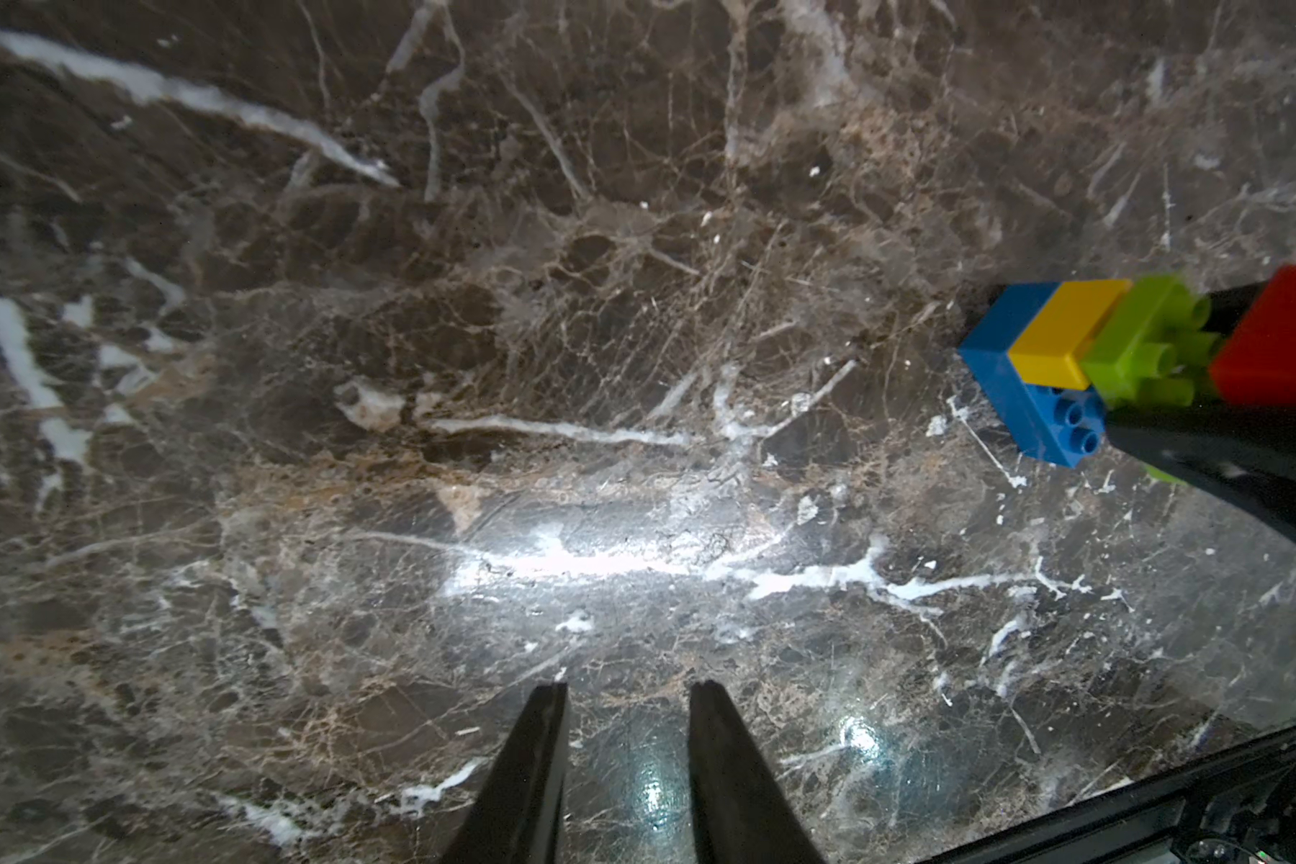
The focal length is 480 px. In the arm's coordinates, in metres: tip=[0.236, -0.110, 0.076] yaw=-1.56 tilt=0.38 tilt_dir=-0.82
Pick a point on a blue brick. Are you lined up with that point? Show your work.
Blue brick: pixel (1053, 418)
Going straight down, the gripper lands at: (567, 550)
Offset right in the image ~ 0.177 m
Offset up in the image ~ 0.036 m
Image right, in the arm's axes = (cos(yaw), sin(yaw)) = (cos(-1.56), sin(-1.56)) = (0.011, -1.000)
Image up, in the arm's axes = (-sin(yaw), cos(yaw)) = (1.000, 0.011)
Move = offset right * image right + offset up * image up = 0.177 * (0.011, -1.000) + 0.036 * (1.000, 0.011) = (0.038, -0.177) m
Target = tip + move = (0.236, -0.110) + (0.038, -0.177) = (0.274, -0.287) m
Distance to move = sqrt(0.038**2 + (-0.177)**2) = 0.181 m
Lined up (within 0.02 m)? 0.181 >= 0.02, so no
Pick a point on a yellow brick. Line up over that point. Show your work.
Yellow brick: pixel (1047, 349)
Going straight down, the gripper lands at: (567, 550)
Offset right in the image ~ 0.155 m
Offset up in the image ~ 0.060 m
Image right, in the arm's axes = (cos(yaw), sin(yaw)) = (cos(-1.56), sin(-1.56)) = (0.011, -1.000)
Image up, in the arm's axes = (-sin(yaw), cos(yaw)) = (1.000, 0.011)
Move = offset right * image right + offset up * image up = 0.155 * (0.011, -1.000) + 0.060 * (1.000, 0.011) = (0.062, -0.154) m
Target = tip + move = (0.236, -0.110) + (0.062, -0.154) = (0.298, -0.264) m
Distance to move = sqrt(0.062**2 + (-0.154)**2) = 0.166 m
Lined up to begin with (within 0.02 m)? 0.166 >= 0.02, so no
